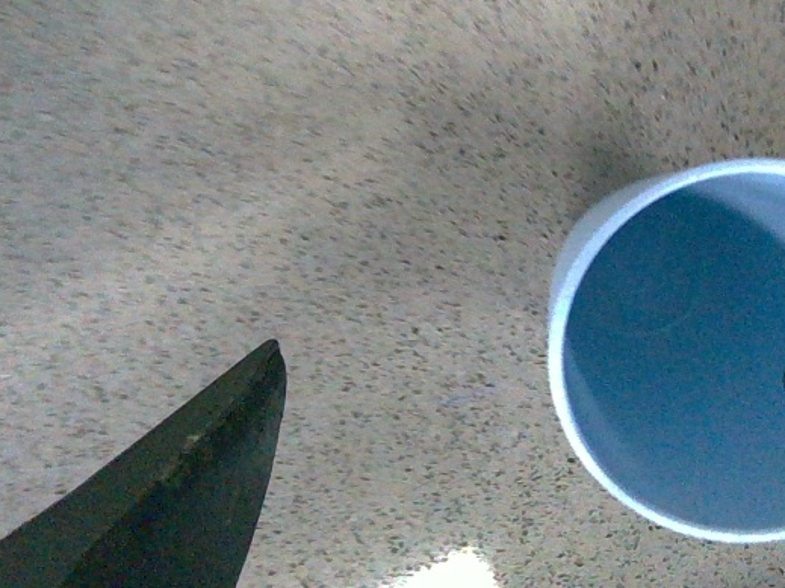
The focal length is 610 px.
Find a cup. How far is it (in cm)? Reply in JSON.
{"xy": [691, 278], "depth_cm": 21.3}
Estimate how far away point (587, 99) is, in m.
0.220
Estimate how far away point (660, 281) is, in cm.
21.7
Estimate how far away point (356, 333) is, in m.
0.230
